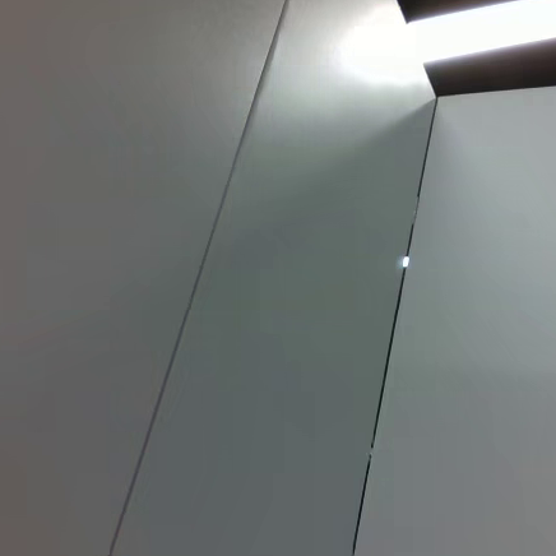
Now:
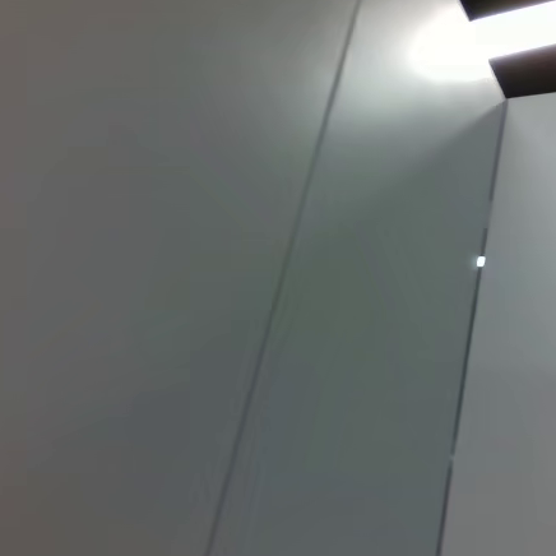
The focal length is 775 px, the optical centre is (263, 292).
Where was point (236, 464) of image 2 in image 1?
[141, 465]
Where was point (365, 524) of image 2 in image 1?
[278, 526]
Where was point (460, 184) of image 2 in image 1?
[389, 181]
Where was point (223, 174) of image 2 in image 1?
[138, 156]
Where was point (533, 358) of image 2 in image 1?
[453, 359]
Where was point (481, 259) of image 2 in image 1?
[406, 259]
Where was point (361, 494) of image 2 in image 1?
[275, 495]
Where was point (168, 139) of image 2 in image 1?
[77, 115]
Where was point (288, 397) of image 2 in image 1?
[201, 394]
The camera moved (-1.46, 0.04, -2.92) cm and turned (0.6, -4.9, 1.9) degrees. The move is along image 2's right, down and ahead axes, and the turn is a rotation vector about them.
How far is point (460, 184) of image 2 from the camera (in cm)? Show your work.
In image 1: (389, 181)
Lens distortion: small
Without the rotation = (389, 181) rotated by (-0.6, 4.9, -1.9) degrees = (454, 182)
Shift in x = 454 - 460 = -6 px, too small to triangulate
Estimated depth ≈ 99.3 cm
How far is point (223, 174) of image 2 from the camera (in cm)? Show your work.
In image 1: (138, 156)
Lens distortion: small
Without the rotation = (138, 156) rotated by (-0.6, 4.9, -1.9) degrees = (201, 169)
Shift in x = 201 - 223 = -22 px
Pixels from centre = 201 - 263 = -62 px
Depth = (focal length · move right - pixels from centre · move ahead) / shift = (775 · (-1.46) - (-62) · (-2.92)) / (-22) = (-1131.5 - 181.04) / (-22) = -1312.54 / (-22) = 59.7 cm
